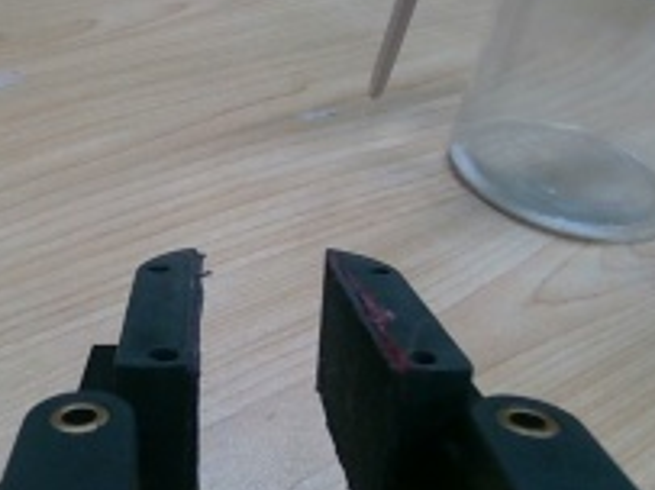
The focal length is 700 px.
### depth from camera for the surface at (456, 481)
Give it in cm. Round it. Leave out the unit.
8

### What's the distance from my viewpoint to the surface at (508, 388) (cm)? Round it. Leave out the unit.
18

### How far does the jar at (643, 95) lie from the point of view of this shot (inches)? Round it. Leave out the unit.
8

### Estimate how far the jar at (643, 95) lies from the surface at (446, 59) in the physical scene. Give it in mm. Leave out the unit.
132

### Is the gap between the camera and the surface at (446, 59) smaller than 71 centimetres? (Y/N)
Y

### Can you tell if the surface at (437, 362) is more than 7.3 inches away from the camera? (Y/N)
N

